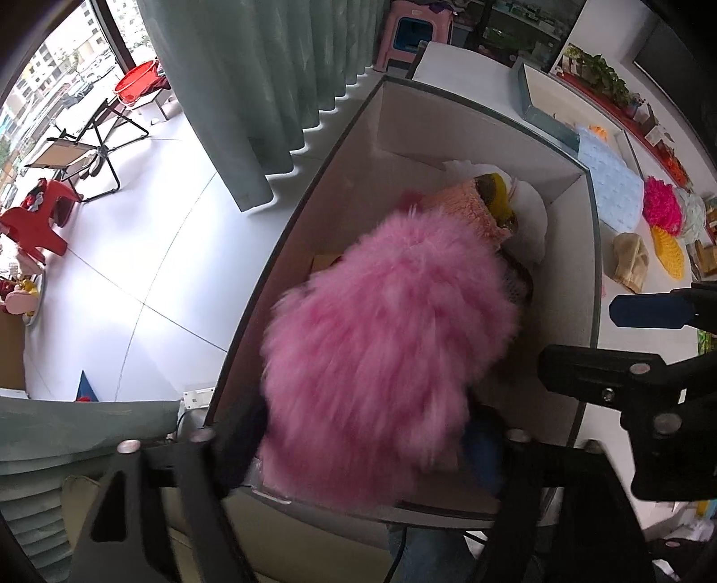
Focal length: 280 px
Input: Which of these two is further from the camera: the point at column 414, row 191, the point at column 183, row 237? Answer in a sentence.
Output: Depth comparison of the point at column 414, row 191 and the point at column 183, row 237: the farther is the point at column 183, row 237.
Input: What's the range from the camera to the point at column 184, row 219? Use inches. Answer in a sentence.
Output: The camera's distance to the point at column 184, row 219 comes out to 34.3 inches.
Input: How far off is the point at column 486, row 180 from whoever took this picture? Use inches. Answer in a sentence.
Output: The point at column 486, row 180 appears at a camera distance of 6.9 inches.
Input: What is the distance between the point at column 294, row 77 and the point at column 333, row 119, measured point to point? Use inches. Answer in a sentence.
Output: A string stretched from the point at column 294, row 77 to the point at column 333, row 119 would measure 15.5 inches.
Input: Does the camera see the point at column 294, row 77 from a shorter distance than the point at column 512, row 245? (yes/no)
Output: no
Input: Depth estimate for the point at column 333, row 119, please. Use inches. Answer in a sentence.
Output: Looking through the camera, the point at column 333, row 119 is about 39.4 inches away.
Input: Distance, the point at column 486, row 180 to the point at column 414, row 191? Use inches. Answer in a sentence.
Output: Measured in 3D, the distance from the point at column 486, row 180 to the point at column 414, row 191 is 2.9 inches.
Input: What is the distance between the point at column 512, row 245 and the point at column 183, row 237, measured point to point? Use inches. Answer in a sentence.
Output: The straight-line distance between the point at column 512, row 245 and the point at column 183, row 237 is 40.9 inches.
